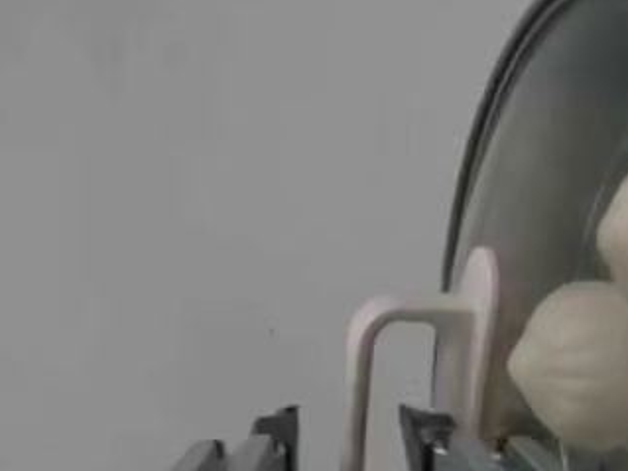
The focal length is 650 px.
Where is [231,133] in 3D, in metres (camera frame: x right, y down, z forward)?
(-0.067, -0.082, 0.530)

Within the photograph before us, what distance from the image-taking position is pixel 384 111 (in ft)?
1.73

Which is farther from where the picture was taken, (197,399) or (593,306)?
(197,399)

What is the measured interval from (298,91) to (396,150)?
0.09 metres

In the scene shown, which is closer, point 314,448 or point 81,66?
point 81,66

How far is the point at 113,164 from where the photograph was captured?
1.753 feet

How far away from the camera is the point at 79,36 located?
0.52 m

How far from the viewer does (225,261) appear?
545 millimetres

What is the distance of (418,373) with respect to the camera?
0.56 m

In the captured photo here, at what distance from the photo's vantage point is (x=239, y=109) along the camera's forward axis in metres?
0.53

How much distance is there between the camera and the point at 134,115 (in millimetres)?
528

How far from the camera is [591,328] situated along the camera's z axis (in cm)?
27.4

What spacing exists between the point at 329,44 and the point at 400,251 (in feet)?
0.58

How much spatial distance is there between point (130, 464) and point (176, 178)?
260 millimetres

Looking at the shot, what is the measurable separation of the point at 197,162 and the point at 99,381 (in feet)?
0.69

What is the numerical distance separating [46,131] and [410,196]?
0.30 meters

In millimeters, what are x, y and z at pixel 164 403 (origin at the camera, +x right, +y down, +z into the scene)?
(-132, 148, 564)

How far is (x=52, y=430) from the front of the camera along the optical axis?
569 millimetres

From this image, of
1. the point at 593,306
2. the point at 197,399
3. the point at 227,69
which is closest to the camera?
the point at 593,306

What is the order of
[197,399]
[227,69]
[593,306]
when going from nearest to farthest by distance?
[593,306] < [227,69] < [197,399]

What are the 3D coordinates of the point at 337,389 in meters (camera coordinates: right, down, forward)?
(0.020, 0.135, 0.562)

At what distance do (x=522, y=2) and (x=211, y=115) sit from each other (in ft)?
0.86

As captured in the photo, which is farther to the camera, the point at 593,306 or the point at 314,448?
the point at 314,448
